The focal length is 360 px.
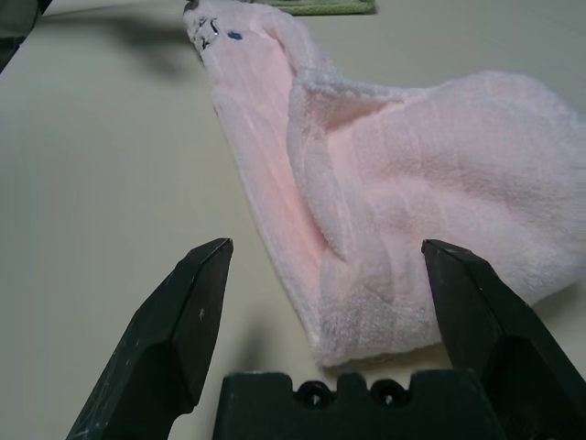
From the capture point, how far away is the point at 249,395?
0.062m

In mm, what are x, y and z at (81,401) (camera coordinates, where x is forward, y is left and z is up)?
(123, 71, -62)

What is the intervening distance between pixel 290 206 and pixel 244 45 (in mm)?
178

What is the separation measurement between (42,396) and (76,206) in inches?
3.80

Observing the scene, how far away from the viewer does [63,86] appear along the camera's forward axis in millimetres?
276

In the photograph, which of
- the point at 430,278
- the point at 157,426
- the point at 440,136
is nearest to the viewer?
the point at 157,426

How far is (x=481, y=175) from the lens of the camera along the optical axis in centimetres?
13.9

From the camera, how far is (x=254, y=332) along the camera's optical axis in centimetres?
14.3

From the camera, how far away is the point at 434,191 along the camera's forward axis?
143mm

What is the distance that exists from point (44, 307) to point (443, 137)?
0.179 metres

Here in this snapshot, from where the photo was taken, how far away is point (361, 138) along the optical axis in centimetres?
16.8

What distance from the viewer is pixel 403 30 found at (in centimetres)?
39.0

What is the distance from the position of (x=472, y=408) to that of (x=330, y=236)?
0.293 feet

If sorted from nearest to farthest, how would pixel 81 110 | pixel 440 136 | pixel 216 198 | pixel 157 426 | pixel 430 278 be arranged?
1. pixel 157 426
2. pixel 430 278
3. pixel 440 136
4. pixel 216 198
5. pixel 81 110

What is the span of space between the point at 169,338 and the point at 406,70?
0.314 m

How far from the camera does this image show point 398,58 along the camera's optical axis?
1.098 ft

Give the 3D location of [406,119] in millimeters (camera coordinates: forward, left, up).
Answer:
(165, -55, 46)

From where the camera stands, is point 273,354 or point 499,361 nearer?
point 499,361

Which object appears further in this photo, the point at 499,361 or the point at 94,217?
the point at 94,217

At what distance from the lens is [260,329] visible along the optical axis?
0.144 m

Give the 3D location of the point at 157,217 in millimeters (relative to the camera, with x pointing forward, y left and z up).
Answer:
(184, 66, 2)

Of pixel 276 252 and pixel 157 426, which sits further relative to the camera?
pixel 276 252

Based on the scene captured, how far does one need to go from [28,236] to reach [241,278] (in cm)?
10.6
